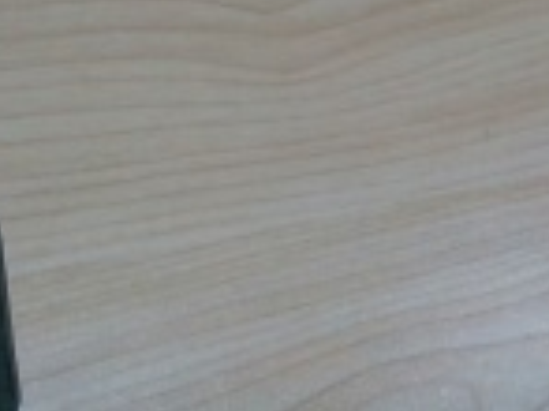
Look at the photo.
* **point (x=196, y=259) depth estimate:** 158 millimeters
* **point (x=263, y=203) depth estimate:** 170 millimeters
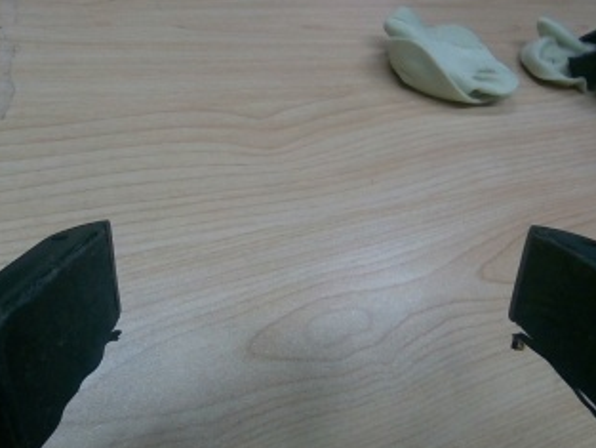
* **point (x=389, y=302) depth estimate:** 152 millimeters
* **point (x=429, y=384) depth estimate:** 133 millimeters
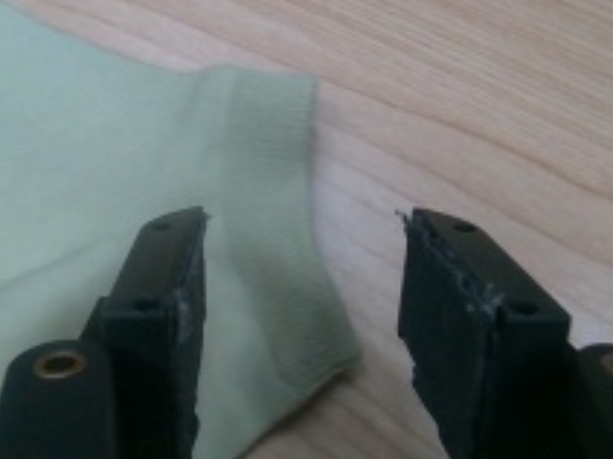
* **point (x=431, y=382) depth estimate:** 92 millimeters
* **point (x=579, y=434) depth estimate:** 67 millimeters
